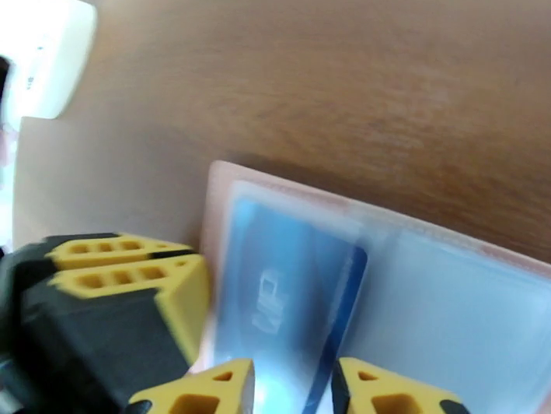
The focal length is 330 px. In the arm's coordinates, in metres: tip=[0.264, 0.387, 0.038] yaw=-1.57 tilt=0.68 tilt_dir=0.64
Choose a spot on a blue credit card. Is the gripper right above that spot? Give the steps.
Blue credit card: pixel (287, 299)
Going straight down, the gripper lands at: (338, 338)
Gap right in the picture ≈ -0.020 m
Gap up in the picture ≈ 0.013 m
Picture right, in the arm's axes = (cos(yaw), sin(yaw)) = (cos(-1.57), sin(-1.57)) = (0.001, -1.000)
Picture up, in the arm's axes = (-sin(yaw), cos(yaw)) = (1.000, 0.001)
Move = gap right * picture right + gap up * picture up = -0.020 * (0.001, -1.000) + 0.013 * (1.000, 0.001) = (0.013, 0.020) m
Goal = tip + move = (0.264, 0.387) + (0.013, 0.020) = (0.277, 0.407) m
Length of the move = sqrt(0.013^2 + 0.020^2) = 0.024 m
Lined up (within 0.02 m)? 0.024 >= 0.02, so no
